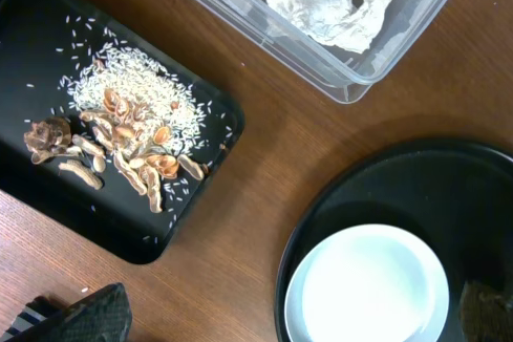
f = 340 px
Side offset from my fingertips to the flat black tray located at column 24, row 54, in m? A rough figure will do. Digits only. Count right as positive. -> -0.27
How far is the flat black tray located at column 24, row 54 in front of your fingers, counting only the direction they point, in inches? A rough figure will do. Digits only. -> 11
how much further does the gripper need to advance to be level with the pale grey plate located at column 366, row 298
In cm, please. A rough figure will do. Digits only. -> 22
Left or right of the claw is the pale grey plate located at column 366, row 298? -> right
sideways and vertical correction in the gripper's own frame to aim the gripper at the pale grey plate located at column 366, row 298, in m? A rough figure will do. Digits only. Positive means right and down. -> (0.08, 0.22)
